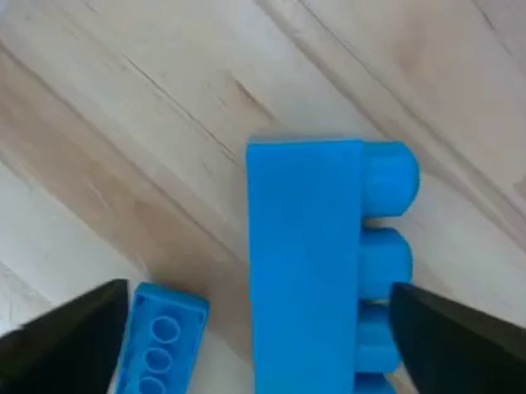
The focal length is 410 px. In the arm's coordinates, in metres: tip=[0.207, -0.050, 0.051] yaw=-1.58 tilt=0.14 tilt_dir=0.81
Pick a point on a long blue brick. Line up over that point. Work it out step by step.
Long blue brick: pixel (309, 301)
Spot straight below the gripper: (264, 256)
Error right in the picture ≈ 0.016 m
Error up in the picture ≈ -0.016 m
Picture right, in the arm's axes = (cos(yaw), sin(yaw)) = (cos(-1.58), sin(-1.58)) = (-0.009, -1.000)
Picture up, in the arm's axes = (-sin(yaw), cos(yaw)) = (1.000, -0.009)
Move = error right × picture right + error up × picture up = 0.016 × (-0.009, -1.000) + (-0.016) × (1.000, -0.009) = (-0.016, -0.016) m
New position = tip + move = (0.207, -0.050) + (-0.016, -0.016) = (0.191, -0.066) m
Distance to move = √((-0.016)² + (-0.016)²) = 0.023 m
Lined up before moving (within 0.02 m)? 0.023 ≥ 0.02, so no
